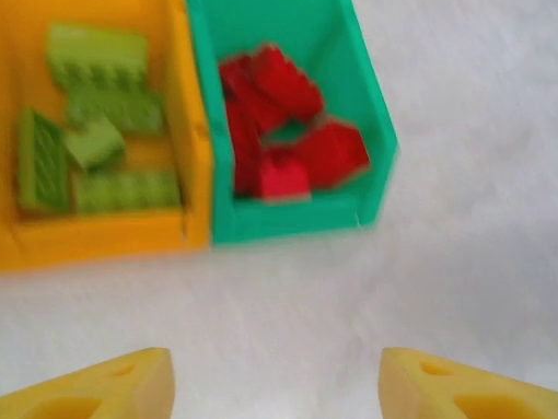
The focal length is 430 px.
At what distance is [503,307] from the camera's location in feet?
1.18

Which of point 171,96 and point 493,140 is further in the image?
point 493,140

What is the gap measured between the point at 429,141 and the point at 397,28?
0.412 ft

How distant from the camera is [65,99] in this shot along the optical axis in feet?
0.96

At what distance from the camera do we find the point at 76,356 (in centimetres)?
25.6

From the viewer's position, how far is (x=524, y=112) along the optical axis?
44.5cm

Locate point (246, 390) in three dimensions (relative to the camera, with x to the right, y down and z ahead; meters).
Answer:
(-0.021, 0.117, 0.279)

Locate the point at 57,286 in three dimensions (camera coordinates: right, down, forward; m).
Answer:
(-0.138, 0.048, 0.265)

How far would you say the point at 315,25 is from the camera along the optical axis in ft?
1.08

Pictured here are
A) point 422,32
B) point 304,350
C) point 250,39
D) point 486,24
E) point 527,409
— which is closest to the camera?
point 527,409

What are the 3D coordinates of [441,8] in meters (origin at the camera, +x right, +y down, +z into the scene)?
(0.175, -0.217, 0.460)

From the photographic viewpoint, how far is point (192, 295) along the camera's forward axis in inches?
11.31

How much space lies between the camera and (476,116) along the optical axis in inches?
16.61

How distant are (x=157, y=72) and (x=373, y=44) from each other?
0.22m

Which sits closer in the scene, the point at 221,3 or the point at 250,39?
the point at 221,3

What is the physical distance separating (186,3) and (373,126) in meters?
0.14

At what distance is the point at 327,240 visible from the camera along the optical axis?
1.083 ft

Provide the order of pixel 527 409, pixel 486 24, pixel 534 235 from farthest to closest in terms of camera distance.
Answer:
pixel 486 24 → pixel 534 235 → pixel 527 409

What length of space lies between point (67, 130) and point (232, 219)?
0.441ft

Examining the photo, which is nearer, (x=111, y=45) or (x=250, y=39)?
(x=111, y=45)

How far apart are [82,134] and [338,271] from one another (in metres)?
0.20

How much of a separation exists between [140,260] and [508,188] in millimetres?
334

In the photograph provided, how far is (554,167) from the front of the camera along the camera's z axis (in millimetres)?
432
